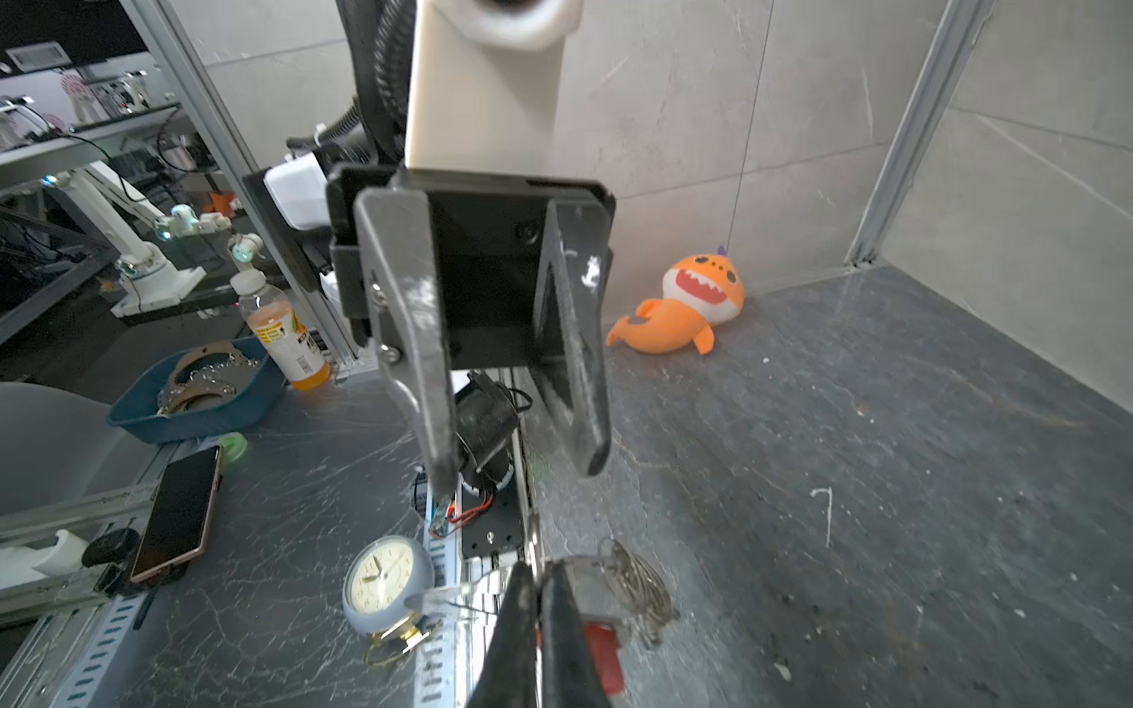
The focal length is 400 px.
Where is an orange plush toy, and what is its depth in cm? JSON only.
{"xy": [702, 288], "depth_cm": 61.3}
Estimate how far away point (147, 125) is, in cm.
63.4
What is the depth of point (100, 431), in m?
0.82
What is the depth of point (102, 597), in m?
0.46
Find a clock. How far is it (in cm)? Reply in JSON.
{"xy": [391, 573], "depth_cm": 40.1}
